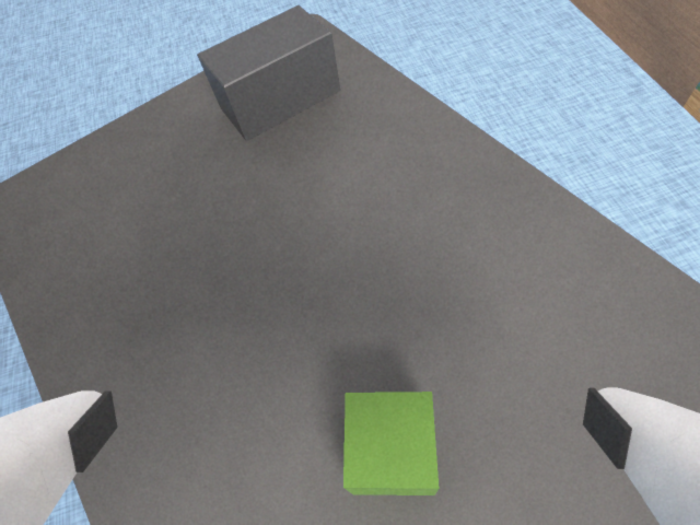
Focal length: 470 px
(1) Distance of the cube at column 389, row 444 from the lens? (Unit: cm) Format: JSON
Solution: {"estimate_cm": 17.0}
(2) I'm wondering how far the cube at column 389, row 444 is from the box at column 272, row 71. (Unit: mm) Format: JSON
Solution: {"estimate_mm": 218}
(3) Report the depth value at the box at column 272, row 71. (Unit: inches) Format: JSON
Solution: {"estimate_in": 10.9}
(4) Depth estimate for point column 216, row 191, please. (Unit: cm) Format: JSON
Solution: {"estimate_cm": 28.6}
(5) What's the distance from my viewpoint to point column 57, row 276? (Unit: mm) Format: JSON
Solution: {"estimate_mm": 267}
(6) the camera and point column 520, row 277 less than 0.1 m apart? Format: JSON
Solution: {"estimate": false}
